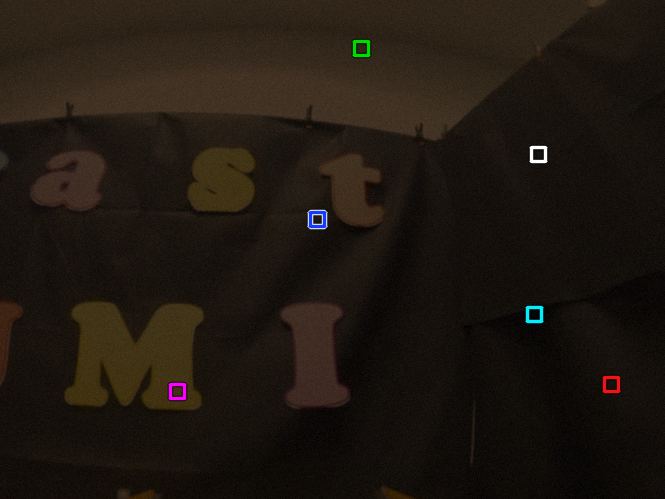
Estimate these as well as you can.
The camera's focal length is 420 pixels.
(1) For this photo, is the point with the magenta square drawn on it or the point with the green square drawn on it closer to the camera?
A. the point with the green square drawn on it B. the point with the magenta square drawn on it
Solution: B
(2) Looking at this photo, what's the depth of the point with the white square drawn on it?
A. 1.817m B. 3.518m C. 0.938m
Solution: C
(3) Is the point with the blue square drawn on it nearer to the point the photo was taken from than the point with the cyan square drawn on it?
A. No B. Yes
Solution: A
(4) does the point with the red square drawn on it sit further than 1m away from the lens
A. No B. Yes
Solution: A
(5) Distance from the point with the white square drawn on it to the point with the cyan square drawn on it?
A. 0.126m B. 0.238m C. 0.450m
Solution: C
